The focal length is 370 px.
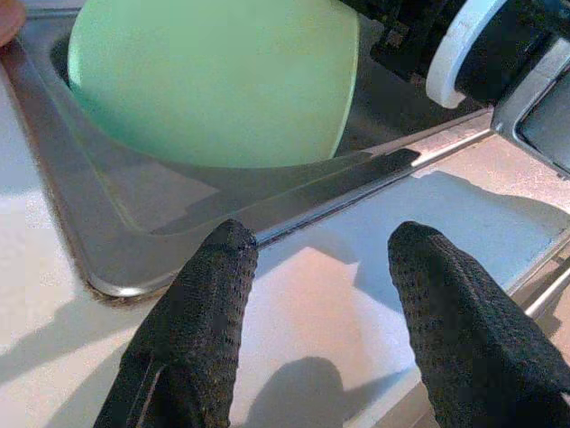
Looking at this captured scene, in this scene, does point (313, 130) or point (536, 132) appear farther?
point (313, 130)

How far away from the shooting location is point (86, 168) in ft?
0.559

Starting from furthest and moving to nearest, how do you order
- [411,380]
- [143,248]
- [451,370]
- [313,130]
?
[313,130] → [143,248] → [411,380] → [451,370]

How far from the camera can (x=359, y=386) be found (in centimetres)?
11.0

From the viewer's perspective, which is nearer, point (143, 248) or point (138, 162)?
point (143, 248)

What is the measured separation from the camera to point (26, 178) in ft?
0.536

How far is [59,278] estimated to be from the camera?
12.5 cm

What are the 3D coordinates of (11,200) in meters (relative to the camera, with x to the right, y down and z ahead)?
(-0.114, -0.005, 0.151)

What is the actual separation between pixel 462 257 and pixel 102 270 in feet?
0.365

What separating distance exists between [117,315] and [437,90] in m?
0.148

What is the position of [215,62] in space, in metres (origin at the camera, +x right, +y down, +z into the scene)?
(-0.040, -0.087, 0.209)

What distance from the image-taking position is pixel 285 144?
0.205 metres

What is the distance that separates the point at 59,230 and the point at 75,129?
91 mm

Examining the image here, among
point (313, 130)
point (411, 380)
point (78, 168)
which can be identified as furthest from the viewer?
point (313, 130)

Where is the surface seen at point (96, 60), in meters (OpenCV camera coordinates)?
(-0.123, -0.100, 0.238)

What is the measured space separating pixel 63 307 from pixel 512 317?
125 mm

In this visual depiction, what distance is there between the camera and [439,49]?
13.3cm

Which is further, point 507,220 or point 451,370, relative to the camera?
point 507,220

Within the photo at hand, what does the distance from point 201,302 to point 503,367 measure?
5.2cm

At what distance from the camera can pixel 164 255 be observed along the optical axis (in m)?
0.132

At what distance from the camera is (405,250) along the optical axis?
9.0 cm

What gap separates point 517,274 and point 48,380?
0.170 metres

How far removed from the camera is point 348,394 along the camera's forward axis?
108 mm
